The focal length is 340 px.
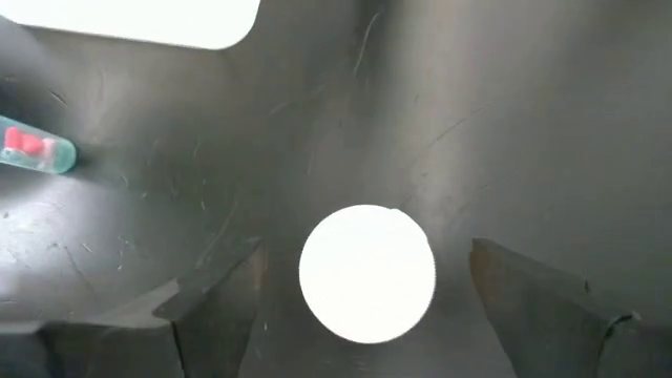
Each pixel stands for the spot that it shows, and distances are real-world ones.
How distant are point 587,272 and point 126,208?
0.250m

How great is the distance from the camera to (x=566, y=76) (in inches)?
7.23

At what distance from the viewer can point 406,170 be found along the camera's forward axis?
18.4cm

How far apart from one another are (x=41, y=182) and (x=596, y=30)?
333 millimetres

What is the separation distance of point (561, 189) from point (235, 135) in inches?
7.04

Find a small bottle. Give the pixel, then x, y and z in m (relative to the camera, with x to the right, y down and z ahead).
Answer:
(37, 152), at (-0.164, -0.021, 0.183)

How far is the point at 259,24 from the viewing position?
0.205 meters

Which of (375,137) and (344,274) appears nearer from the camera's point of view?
(344,274)

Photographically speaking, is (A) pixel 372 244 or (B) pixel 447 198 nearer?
(A) pixel 372 244

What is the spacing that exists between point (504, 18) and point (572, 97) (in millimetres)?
58

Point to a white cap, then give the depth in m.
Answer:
(366, 275), 0.114 m

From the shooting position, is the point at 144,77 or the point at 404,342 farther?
the point at 144,77

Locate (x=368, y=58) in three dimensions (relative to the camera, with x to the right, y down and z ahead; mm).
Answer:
(17, -77, 196)

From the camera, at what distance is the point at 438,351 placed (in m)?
0.168

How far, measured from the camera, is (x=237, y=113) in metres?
0.198

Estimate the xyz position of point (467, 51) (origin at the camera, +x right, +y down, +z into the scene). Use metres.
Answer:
(0.073, -0.079, 0.191)

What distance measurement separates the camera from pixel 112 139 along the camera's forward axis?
0.665ft

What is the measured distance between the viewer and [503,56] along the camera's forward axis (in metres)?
0.189

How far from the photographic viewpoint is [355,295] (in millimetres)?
114
